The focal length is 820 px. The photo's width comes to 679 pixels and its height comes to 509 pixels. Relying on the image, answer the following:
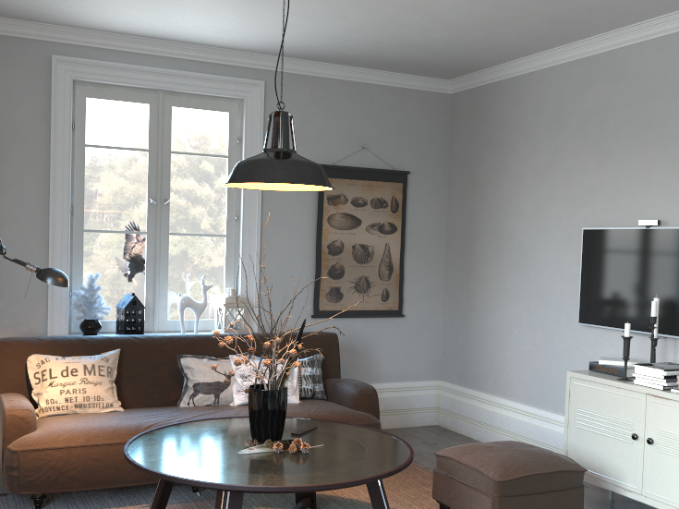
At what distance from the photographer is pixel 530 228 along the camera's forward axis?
566 cm

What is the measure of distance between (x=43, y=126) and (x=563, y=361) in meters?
3.67

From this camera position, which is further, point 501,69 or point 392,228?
point 392,228

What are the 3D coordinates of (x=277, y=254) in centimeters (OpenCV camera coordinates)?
(-45, 0, 596)

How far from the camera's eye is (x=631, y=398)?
4.11 meters

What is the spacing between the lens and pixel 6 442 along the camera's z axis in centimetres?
407

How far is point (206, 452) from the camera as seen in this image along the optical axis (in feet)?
11.7

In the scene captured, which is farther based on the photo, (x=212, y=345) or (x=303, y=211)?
(x=303, y=211)

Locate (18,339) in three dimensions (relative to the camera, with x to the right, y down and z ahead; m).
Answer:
(-1.84, 0.49, 4.66)

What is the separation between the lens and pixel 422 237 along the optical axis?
21.3ft

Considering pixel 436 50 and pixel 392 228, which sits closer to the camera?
pixel 436 50

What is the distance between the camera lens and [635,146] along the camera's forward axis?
4.84 meters

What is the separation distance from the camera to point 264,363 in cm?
360

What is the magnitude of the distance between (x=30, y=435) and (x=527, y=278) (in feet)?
11.0

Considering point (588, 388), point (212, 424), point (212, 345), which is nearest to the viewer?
point (212, 424)

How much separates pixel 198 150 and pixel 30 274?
1.41 meters

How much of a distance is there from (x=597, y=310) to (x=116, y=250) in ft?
10.3

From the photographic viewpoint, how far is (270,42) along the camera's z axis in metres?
5.45

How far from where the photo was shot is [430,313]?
21.5 ft

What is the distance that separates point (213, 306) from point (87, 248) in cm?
96

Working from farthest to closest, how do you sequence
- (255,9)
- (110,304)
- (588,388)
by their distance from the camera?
(110,304) > (255,9) > (588,388)

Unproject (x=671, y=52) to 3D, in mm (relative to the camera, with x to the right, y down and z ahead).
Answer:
(1849, -1127, 4623)

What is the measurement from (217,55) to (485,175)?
2127mm
